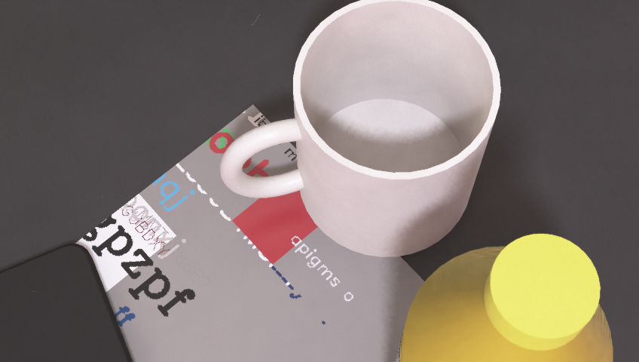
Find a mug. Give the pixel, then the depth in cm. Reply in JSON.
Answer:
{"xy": [382, 118], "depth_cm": 55.3}

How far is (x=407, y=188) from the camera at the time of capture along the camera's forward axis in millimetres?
449

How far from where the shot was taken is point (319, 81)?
0.51 m

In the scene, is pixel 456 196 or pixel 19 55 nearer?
pixel 456 196

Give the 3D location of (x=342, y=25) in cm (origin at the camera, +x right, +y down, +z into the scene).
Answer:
(1.0, -6.8, 47.8)

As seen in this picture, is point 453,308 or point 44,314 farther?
point 44,314

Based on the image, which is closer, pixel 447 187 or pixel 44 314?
pixel 447 187

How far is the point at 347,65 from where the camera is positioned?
51.5cm

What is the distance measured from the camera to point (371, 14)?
0.48 metres

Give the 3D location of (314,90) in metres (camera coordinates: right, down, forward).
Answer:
(-0.002, -0.042, 0.507)

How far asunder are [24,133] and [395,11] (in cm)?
20.6

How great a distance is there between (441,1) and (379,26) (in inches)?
4.16

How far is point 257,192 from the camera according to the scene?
508mm

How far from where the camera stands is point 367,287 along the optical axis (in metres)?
0.52

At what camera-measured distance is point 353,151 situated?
21.51 inches

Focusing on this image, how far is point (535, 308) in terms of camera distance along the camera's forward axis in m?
0.29

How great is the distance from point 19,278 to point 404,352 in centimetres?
23.3

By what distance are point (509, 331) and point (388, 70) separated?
250 millimetres
